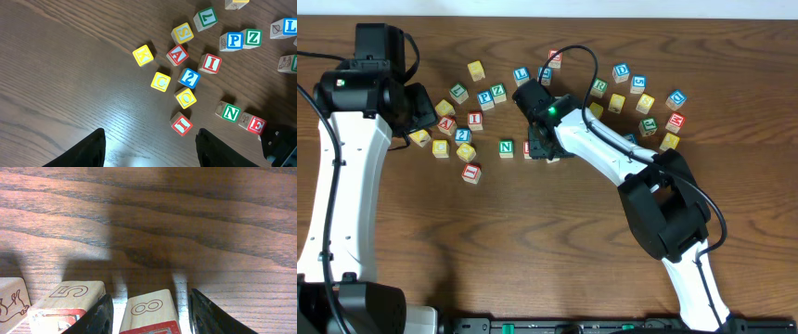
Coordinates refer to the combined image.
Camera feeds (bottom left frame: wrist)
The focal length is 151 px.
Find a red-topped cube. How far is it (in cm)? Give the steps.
Location: (148, 313)
Edges: (125, 311), (175, 311)
Size in the image = 175 - 125 = 50 px
Real size ≈ 2.8 cm
Depth = focal length × real size / size in the image = 151 × 2.8 / 50 = 8.5 cm
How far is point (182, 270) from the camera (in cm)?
9.7
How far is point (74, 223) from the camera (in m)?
0.091
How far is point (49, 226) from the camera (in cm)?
9.2
